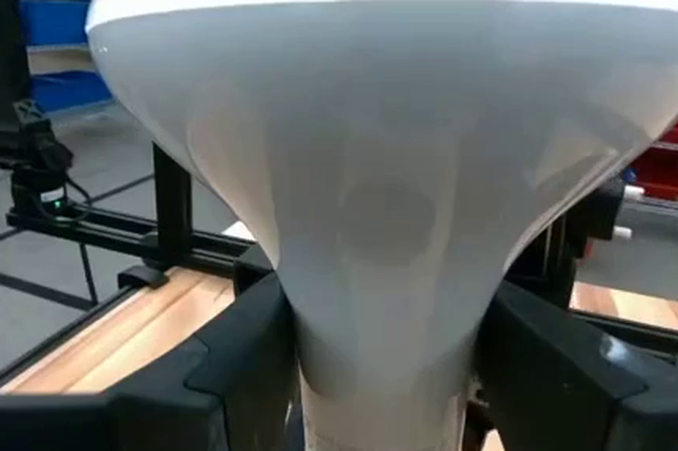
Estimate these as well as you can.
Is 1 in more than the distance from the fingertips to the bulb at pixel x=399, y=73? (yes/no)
No
